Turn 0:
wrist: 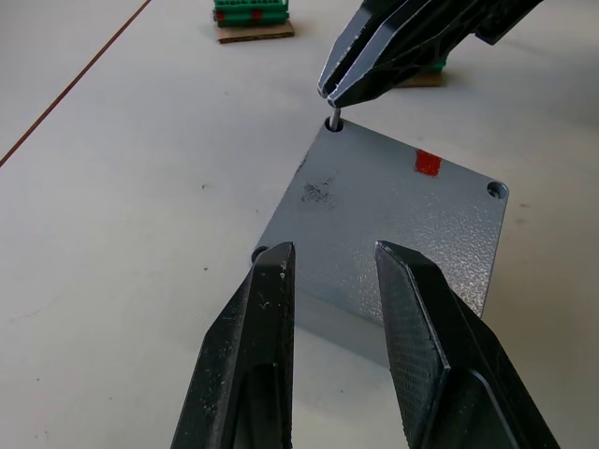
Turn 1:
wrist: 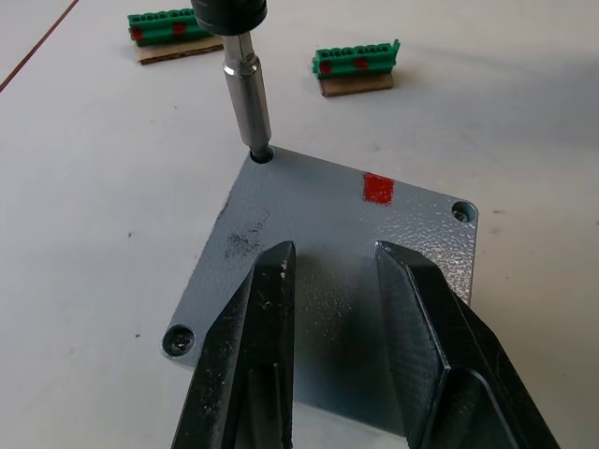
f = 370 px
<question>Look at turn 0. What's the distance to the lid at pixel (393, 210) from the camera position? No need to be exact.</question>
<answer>I'd say 132 millimetres.</answer>
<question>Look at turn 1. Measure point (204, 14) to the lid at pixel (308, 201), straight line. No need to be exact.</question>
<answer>Roughly 55 millimetres in a straight line.</answer>
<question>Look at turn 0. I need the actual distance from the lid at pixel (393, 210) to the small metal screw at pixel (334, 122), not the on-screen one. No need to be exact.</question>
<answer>It's about 41 millimetres.</answer>
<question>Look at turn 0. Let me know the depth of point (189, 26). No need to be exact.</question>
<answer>Roughly 239 millimetres.</answer>
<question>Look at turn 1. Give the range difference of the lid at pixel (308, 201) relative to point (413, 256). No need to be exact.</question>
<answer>About 21 millimetres.</answer>
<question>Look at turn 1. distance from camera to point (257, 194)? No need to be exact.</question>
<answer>The depth is 109 millimetres.</answer>
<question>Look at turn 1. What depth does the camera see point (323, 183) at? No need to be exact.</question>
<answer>Point (323, 183) sits about 113 millimetres away.</answer>
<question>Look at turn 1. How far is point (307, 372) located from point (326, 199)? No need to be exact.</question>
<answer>Looks like 49 millimetres.</answer>
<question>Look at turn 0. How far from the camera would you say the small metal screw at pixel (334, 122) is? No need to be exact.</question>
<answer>About 143 millimetres.</answer>
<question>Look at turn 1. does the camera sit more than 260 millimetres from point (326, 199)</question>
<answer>No</answer>
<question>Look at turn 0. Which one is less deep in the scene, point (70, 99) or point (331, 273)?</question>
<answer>I'd say point (331, 273).</answer>
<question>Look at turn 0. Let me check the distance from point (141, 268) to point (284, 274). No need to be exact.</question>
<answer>That's roughly 114 millimetres.</answer>
